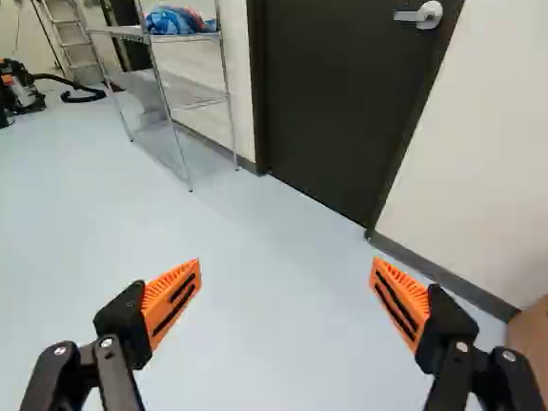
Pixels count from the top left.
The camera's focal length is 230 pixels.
Comparing how far point (509,193) and point (71,76) are from the camera, the farther is point (71,76).
Comparing how far point (204,215) and point (444,215) are from the camera, the farther is point (204,215).
Comparing how far point (91,222) and point (67,72) are from the camera, the farther is point (67,72).
Point (259,27) appears at a camera distance of 1.17 m.
Between point (71,76) and point (259,27), the distance is 5.29 m.
